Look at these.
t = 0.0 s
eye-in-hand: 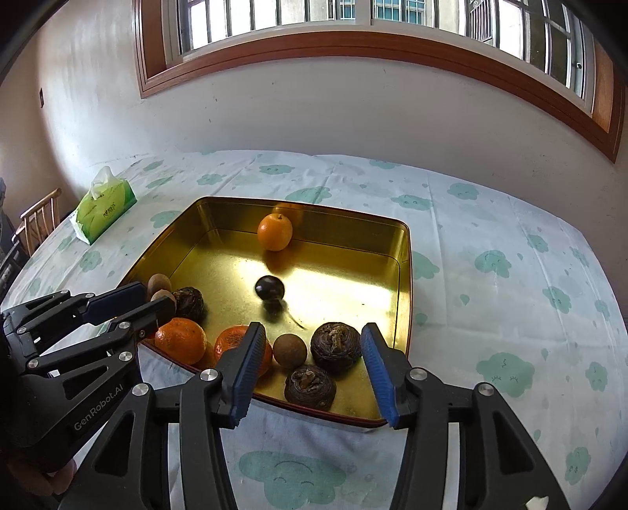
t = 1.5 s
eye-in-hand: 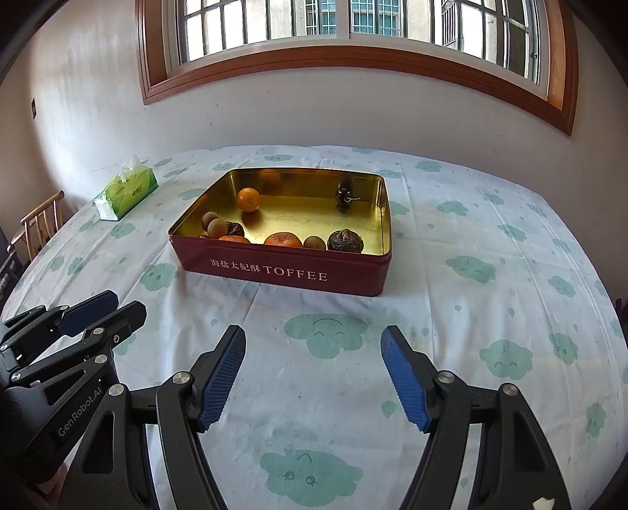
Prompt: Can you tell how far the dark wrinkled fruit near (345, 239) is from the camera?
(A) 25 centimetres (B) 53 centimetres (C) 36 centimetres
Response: (A)

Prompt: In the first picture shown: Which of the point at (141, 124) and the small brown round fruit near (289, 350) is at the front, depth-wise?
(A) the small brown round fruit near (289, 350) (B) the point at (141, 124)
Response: (A)

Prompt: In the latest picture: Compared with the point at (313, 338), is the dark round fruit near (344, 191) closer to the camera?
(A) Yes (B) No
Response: (B)

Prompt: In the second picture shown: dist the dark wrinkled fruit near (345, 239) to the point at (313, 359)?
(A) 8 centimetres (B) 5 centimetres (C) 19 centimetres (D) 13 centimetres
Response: (D)

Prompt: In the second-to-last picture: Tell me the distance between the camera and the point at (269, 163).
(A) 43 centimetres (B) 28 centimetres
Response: (A)

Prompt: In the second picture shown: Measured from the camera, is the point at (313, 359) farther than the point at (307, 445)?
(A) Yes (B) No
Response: (A)

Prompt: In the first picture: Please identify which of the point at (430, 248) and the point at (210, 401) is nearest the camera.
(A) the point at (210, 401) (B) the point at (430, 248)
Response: (A)

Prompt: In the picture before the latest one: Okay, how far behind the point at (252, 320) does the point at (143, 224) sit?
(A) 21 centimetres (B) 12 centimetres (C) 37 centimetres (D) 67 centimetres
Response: (B)

